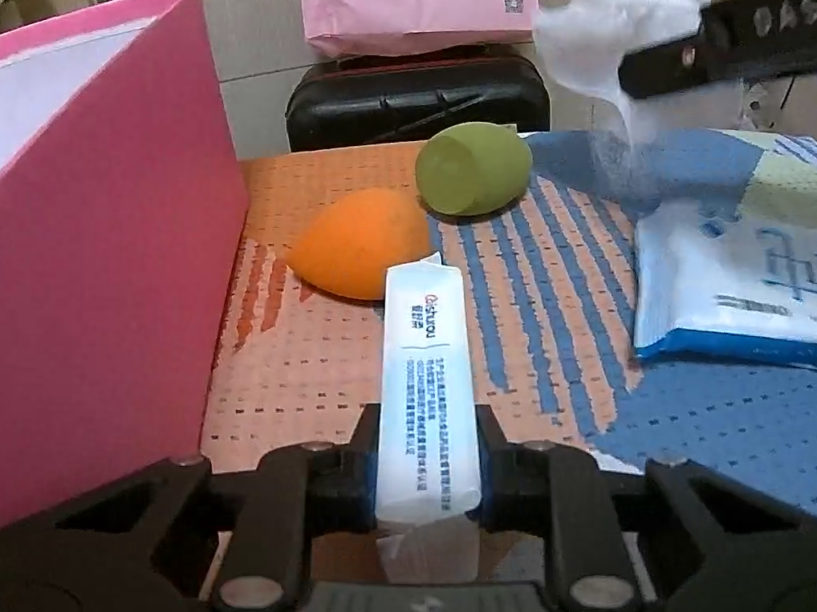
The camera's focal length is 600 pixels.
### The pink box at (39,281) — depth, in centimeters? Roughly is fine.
About 9 centimeters from the camera.

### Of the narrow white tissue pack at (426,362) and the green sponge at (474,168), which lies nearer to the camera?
Closer: the narrow white tissue pack

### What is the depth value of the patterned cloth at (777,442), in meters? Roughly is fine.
0.15 meters from the camera.

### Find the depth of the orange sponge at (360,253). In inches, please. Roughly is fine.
8 inches.

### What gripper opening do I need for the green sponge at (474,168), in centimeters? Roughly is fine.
About 5 centimeters, judging by the image.

